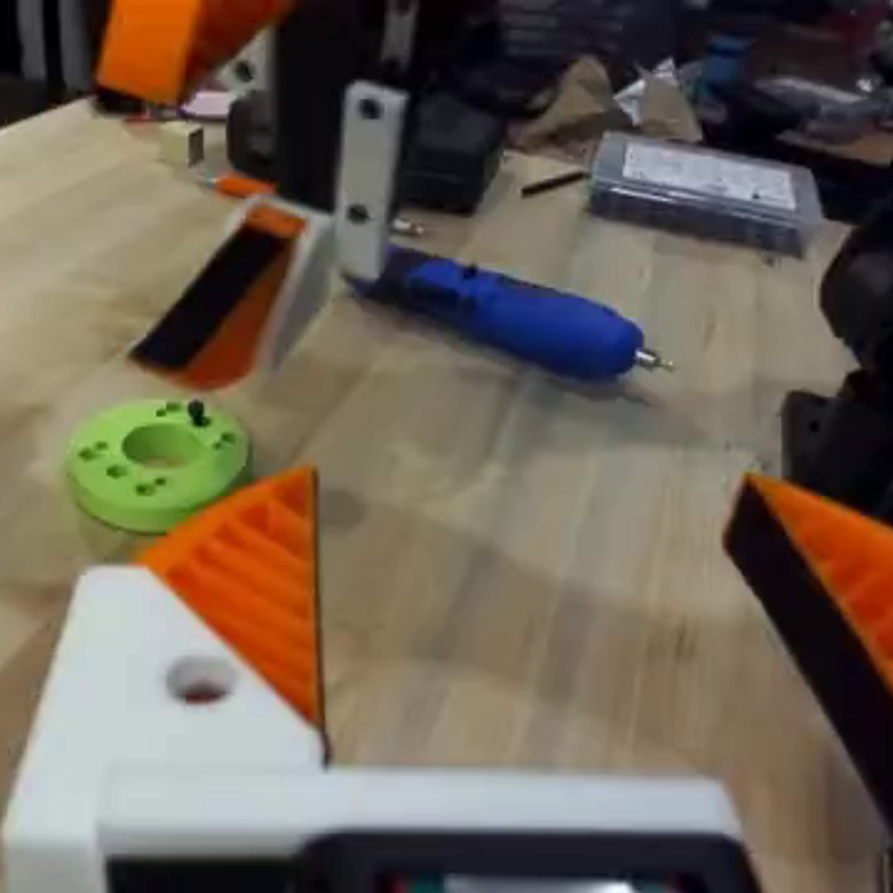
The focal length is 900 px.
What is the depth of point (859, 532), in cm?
17.1
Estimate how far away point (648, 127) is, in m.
1.084
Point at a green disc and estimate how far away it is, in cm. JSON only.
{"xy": [157, 460], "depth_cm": 45.5}
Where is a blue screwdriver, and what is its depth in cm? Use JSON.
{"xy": [549, 326], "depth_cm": 55.2}
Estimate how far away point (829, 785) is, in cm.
34.0
